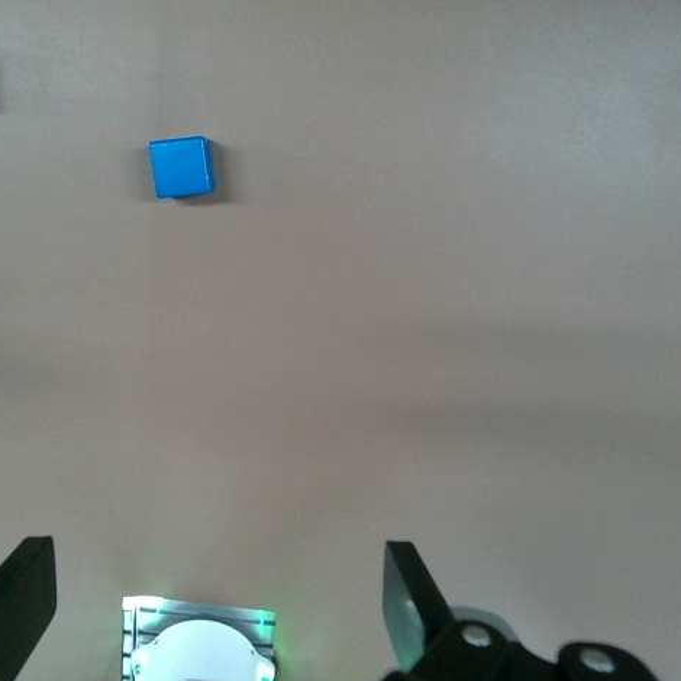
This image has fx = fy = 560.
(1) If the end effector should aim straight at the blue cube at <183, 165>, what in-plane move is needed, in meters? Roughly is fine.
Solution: Left: 0.06 meters, up: 0.18 meters.
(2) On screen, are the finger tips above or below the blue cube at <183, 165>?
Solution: Below.
